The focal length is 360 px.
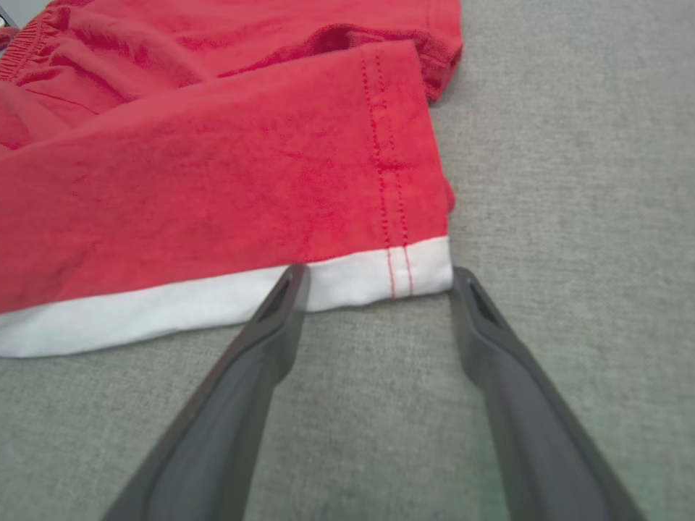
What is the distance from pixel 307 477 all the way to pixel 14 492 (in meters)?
0.091

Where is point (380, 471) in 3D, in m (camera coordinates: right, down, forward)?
(0.008, 0.049, 0.082)

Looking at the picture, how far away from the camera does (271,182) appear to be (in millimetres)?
112

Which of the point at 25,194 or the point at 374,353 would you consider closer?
the point at 374,353

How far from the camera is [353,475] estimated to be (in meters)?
0.083

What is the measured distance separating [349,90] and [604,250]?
8.9 cm

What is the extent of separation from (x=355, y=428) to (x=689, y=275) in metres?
0.098

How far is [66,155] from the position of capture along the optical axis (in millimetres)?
117

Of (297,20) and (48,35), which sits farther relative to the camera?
(48,35)

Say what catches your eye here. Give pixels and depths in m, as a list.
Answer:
- garment [211, 181]: 0.114 m

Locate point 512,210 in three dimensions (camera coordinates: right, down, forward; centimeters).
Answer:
(5.2, -1.6, 10.7)

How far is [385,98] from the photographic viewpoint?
0.107 m

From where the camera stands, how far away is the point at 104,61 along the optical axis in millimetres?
200

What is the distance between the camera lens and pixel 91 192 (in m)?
0.118

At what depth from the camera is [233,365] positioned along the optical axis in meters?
0.074

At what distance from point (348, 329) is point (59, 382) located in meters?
0.096

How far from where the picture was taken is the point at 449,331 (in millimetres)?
95

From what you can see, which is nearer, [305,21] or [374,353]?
[374,353]
